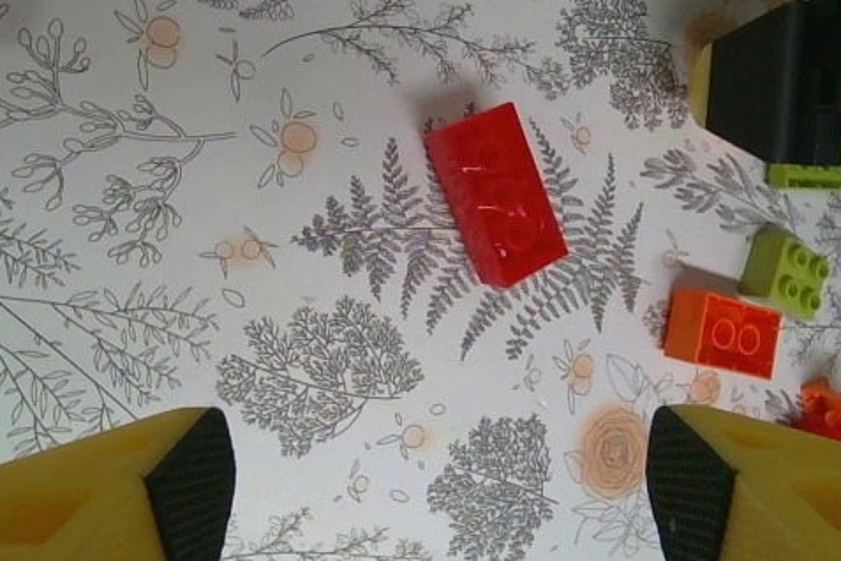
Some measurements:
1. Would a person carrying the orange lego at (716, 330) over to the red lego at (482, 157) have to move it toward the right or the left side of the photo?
Left
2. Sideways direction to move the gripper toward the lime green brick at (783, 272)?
Right
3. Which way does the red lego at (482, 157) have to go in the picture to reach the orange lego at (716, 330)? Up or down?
Down
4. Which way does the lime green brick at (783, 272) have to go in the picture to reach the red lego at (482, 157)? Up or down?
Up
